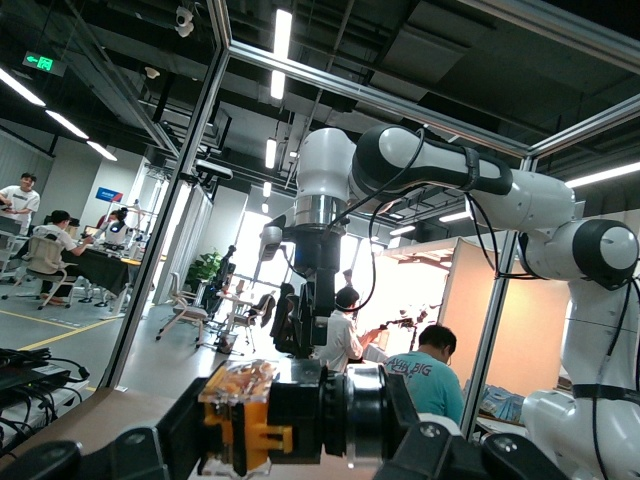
For this image, is the camera closer to the spot at (x=328, y=230) or not, when compared with the orange switch located at (x=245, y=418)?
No.

How far is the spot at (x=360, y=171) from me, looking through this camera?
About 0.523 m.

What's the distance from my viewpoint to the spot at (x=366, y=393)?
About 0.137 m.

How far does the spot at (x=55, y=448) lie from the point of view of this shot?
About 0.103 m.

Would you say the spot at (x=351, y=86) is behind the spot at (x=174, y=425), depth-wise, from the camera's view?
Yes.

Estimate how far from the lens the spot at (x=274, y=400) is.
About 0.133 m.

